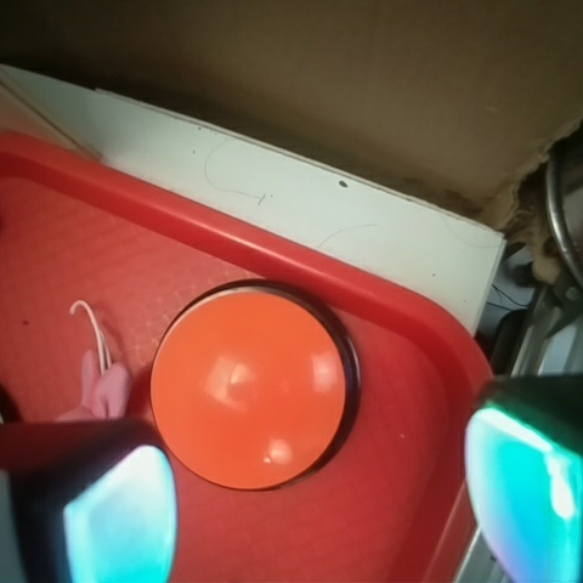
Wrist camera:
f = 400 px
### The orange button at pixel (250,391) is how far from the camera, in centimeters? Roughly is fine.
15cm.

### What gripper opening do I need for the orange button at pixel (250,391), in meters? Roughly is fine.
0.07m.

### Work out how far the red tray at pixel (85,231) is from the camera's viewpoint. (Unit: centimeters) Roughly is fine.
19cm.

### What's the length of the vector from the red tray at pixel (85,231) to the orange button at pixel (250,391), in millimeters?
118mm.

